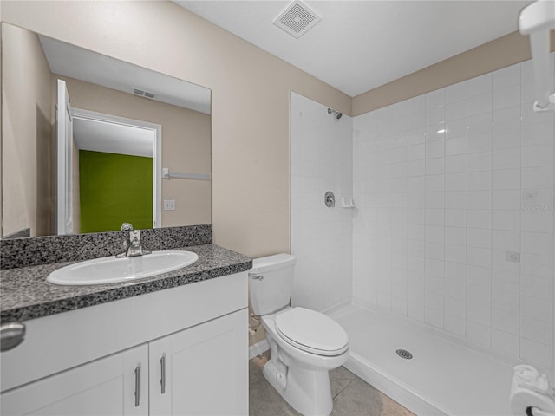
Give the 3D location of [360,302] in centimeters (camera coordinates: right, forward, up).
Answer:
(86, 262, -98)

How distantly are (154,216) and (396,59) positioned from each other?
2.13 metres

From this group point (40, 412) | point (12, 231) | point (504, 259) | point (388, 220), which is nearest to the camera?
point (40, 412)

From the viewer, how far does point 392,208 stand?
7.77 ft

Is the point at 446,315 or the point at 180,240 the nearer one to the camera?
the point at 180,240

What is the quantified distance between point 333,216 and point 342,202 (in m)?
0.18

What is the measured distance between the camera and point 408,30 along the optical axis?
1.67 meters

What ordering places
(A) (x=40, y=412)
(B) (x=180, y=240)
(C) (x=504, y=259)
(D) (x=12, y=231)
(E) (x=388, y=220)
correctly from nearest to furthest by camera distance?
1. (A) (x=40, y=412)
2. (D) (x=12, y=231)
3. (B) (x=180, y=240)
4. (C) (x=504, y=259)
5. (E) (x=388, y=220)

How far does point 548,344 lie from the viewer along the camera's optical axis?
159 centimetres

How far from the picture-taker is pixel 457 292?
1.98m

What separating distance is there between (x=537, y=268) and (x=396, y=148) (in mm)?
1308

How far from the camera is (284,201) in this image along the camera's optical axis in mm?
2018

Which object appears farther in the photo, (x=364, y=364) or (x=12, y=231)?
(x=364, y=364)

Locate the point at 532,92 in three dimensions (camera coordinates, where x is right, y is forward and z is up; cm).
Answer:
(167, 165, 76)

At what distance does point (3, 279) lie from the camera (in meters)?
0.87

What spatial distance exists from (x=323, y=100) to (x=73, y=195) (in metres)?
2.05

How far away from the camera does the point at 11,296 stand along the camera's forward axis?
71 centimetres

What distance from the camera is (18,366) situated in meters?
0.67

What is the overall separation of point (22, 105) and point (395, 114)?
8.36 feet

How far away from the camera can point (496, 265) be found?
5.90ft

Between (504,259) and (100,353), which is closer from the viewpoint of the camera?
(100,353)

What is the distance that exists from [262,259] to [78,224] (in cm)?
104

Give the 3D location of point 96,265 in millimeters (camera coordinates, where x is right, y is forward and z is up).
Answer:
(-789, 1098, -252)
